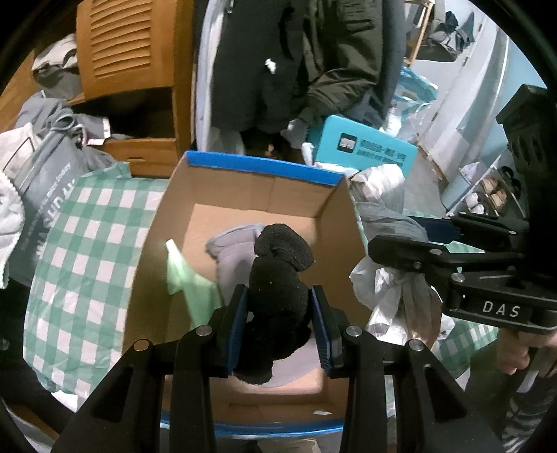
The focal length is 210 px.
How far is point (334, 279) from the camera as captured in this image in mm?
279

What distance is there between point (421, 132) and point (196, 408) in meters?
2.220

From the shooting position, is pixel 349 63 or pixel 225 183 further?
pixel 349 63

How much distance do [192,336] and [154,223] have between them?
164 millimetres

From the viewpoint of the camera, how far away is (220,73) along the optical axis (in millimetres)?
400

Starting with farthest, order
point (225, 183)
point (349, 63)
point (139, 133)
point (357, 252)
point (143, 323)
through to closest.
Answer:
point (139, 133), point (349, 63), point (225, 183), point (357, 252), point (143, 323)

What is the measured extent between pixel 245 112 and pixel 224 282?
0.440 meters

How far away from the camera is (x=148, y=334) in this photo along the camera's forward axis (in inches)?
7.03

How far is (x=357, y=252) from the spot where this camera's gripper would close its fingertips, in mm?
134

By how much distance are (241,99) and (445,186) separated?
5.751ft

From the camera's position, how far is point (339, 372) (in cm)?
6.4

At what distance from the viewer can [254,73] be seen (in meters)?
0.409

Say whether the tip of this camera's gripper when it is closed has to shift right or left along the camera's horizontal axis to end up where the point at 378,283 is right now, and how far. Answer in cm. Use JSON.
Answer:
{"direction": "right", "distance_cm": 6.1}

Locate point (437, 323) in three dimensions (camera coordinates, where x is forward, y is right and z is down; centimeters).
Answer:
(9.9, 10.2, 5.6)

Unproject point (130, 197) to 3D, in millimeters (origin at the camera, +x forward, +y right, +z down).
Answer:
(321, -270, -70)

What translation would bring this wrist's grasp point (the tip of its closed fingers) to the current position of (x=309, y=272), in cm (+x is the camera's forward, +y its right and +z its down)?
(18.8, 4.8, 2.2)

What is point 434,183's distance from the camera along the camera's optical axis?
1.331m

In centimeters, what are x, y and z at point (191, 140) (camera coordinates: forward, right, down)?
(71.1, -32.9, -36.0)

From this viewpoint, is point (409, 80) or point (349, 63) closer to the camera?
point (349, 63)

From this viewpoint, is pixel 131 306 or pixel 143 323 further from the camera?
pixel 143 323

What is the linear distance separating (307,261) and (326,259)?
19.3 centimetres

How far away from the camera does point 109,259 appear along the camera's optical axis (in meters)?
0.266

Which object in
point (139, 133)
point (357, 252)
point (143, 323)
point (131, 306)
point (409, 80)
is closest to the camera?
point (131, 306)

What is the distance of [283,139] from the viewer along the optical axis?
819mm

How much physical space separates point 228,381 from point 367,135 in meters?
0.618

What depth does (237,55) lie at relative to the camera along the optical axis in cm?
36.6

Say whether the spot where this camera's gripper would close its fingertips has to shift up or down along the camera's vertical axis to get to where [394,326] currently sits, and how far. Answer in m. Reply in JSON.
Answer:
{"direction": "down", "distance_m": 0.022}
